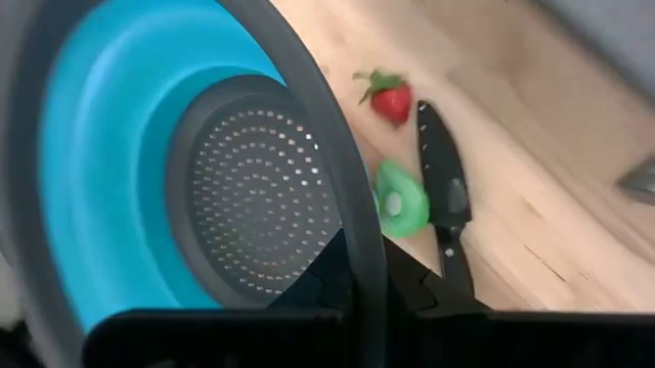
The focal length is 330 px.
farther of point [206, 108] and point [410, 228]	point [410, 228]
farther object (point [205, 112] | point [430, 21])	point [430, 21]
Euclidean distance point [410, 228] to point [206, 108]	16.2 cm
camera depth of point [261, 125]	15.8 cm
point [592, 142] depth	23.1 cm
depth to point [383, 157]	27.8 cm
